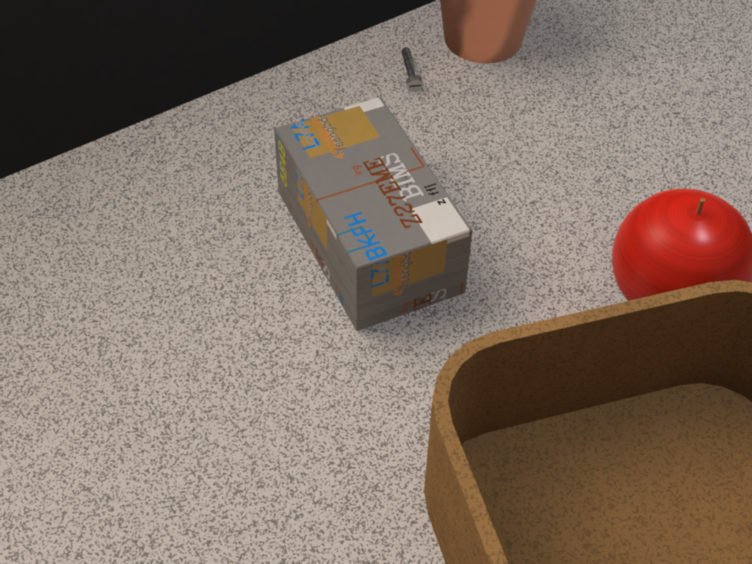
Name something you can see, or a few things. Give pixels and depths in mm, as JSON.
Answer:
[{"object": "box", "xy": [371, 212], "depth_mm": 626}]

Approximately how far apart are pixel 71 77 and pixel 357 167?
0.313 meters

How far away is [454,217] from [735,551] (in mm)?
220

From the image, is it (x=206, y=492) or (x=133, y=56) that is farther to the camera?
(x=133, y=56)

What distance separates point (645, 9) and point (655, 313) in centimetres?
35.1

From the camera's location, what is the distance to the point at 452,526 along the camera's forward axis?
1.713ft

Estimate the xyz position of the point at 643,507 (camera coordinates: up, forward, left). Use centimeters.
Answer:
(-11.1, 57.1, -13.2)

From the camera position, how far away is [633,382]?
1.973 feet

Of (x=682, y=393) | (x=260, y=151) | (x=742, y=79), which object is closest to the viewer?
(x=682, y=393)

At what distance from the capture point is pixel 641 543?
558 millimetres

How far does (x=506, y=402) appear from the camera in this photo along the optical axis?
1.904ft

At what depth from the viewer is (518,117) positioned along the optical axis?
75.7 cm

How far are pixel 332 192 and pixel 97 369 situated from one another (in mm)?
158

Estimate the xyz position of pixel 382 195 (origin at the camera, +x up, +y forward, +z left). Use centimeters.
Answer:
(4.7, 63.4, -0.3)

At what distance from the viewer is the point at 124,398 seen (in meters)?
0.611

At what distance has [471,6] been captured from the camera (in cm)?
74.9

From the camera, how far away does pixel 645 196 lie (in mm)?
712

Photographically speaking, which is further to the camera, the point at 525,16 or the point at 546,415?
the point at 525,16
